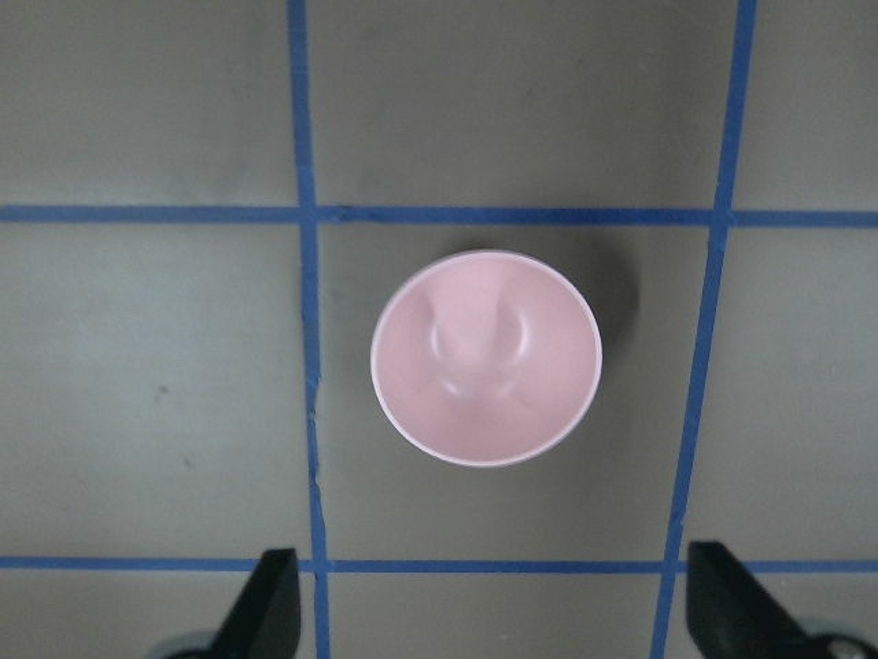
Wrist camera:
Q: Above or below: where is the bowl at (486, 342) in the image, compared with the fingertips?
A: above
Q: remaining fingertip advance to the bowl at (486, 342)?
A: about 228 mm
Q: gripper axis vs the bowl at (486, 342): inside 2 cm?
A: no
